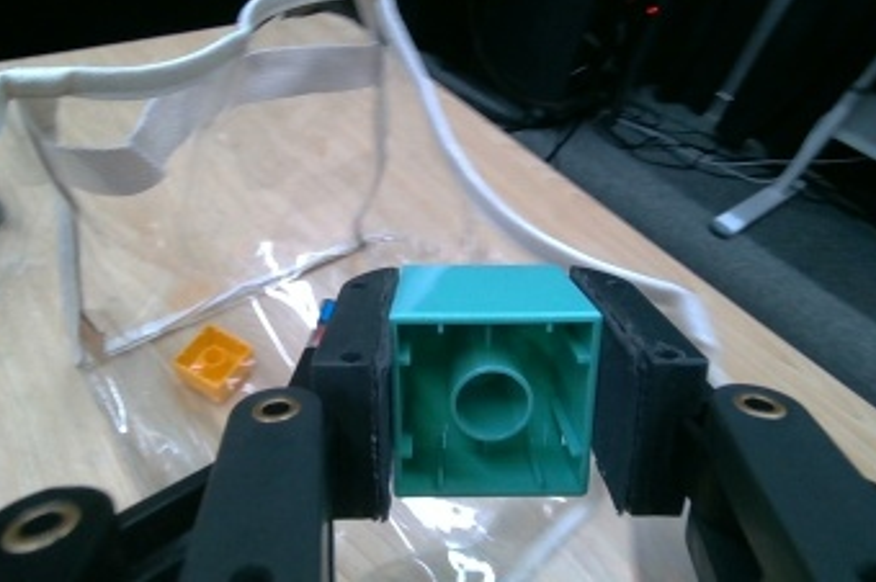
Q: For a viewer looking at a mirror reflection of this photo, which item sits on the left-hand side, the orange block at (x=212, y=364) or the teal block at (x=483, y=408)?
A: the teal block
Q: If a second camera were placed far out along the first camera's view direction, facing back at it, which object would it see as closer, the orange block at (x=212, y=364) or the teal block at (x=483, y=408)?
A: the orange block
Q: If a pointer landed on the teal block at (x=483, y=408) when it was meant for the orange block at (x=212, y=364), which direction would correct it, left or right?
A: left
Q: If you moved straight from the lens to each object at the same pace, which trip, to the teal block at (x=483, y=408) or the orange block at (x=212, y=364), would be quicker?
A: the teal block
